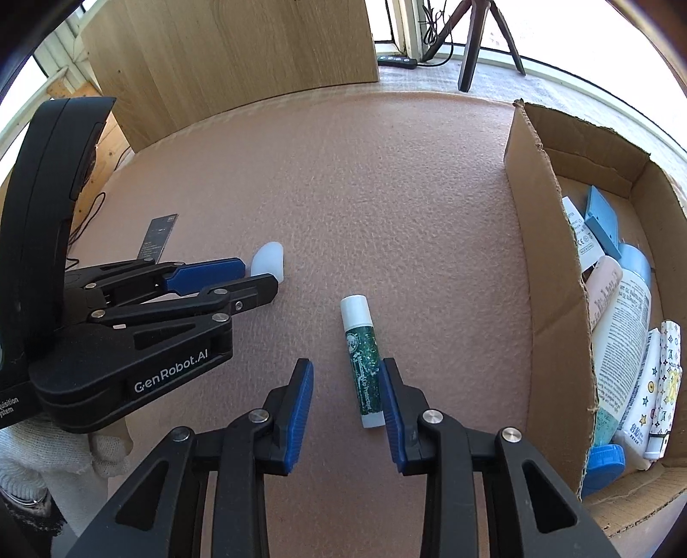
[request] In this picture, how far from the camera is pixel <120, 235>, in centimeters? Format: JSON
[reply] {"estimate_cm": 26.4}
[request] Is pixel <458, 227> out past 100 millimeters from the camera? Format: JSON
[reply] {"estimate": true}
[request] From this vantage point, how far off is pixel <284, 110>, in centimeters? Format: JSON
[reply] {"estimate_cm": 27.5}
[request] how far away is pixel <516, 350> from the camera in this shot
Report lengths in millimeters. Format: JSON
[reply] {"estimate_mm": 126}
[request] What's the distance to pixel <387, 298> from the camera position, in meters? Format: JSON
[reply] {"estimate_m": 0.155}
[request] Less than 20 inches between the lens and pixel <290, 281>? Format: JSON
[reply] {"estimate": true}
